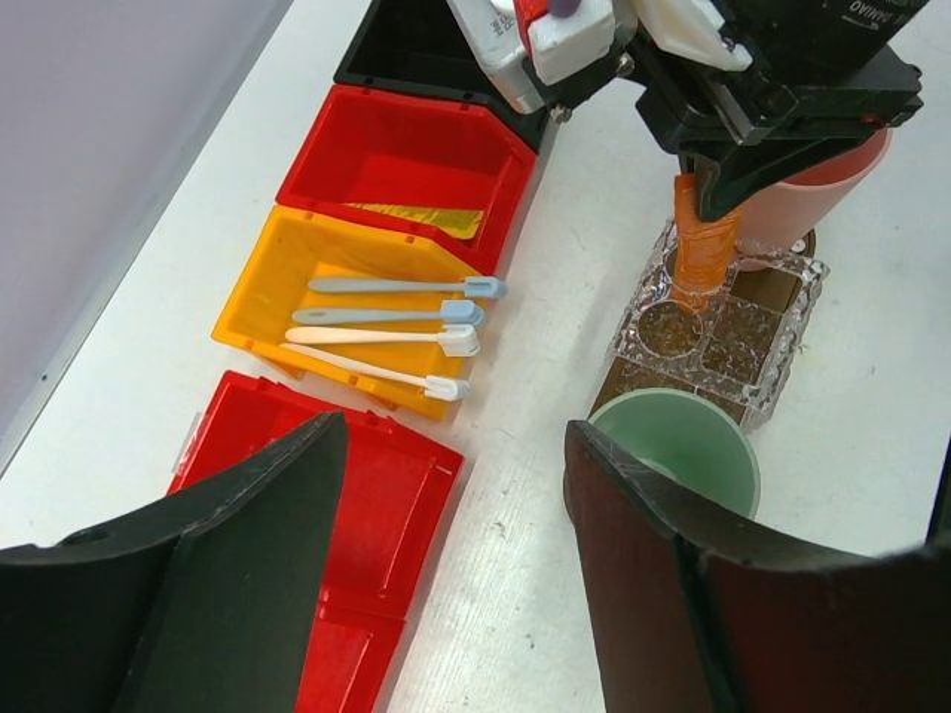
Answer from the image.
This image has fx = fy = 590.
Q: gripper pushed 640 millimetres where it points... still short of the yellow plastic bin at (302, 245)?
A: no
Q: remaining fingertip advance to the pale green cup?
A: That'd be 95 millimetres.
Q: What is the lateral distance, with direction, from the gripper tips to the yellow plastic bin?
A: Close to 145 millimetres left.
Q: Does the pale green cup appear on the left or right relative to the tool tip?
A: Should be right.
